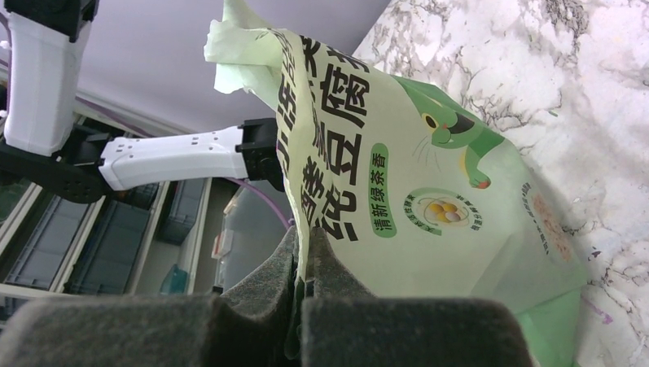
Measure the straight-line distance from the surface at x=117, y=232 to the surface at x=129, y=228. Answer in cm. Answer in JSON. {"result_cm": 6.8}
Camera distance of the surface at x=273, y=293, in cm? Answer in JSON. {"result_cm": 7.8}
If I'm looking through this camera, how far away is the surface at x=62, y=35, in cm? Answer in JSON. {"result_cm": 34.5}
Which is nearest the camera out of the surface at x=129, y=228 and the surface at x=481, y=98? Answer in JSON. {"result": "surface at x=481, y=98"}
